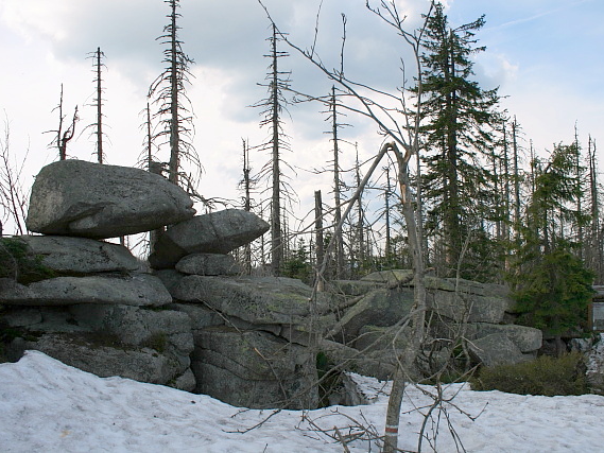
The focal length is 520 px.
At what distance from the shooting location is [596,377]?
10371 millimetres

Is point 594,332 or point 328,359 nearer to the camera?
point 328,359

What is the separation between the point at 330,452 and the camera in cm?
649

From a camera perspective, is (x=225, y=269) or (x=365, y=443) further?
(x=225, y=269)

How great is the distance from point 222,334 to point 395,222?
5082 millimetres

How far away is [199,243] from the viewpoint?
1126cm

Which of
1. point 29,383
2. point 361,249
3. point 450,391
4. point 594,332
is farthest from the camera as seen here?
point 594,332

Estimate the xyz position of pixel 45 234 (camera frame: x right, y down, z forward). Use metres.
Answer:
(-4.94, 0.16, 10.08)

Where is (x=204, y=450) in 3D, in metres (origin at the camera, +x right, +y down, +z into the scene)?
(-1.15, 2.65, 6.16)

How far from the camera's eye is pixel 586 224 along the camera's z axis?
17.4 meters

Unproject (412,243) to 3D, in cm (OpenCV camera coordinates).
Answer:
(113, 17, 530)

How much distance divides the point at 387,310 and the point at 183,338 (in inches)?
266

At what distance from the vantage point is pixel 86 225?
9.73 metres

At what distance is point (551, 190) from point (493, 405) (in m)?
9.51

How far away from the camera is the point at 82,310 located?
927 centimetres

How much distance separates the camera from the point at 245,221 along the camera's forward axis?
11566 millimetres

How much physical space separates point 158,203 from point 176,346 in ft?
8.97

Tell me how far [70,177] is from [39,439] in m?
5.25

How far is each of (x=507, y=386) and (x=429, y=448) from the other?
13.1 feet

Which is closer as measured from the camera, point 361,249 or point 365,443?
point 361,249

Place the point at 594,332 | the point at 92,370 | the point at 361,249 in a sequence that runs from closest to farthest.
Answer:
the point at 361,249 → the point at 92,370 → the point at 594,332

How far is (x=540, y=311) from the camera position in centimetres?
1555

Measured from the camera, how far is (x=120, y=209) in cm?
969
